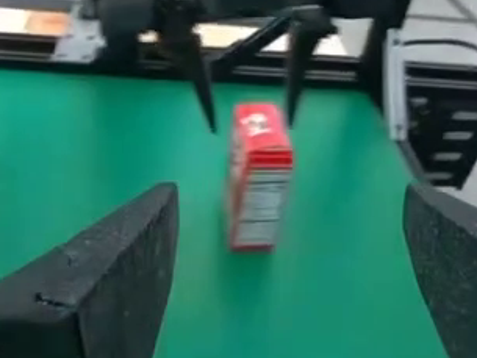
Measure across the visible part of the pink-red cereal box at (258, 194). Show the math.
Actual size ≈ 14.2 cm
Opposite edges: (253, 251), (267, 101)
Apparent size = √((267 − 253)² + (251 − 101)²) = 151 px
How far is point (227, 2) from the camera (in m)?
0.305
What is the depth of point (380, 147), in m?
0.646
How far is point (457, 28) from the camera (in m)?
3.146
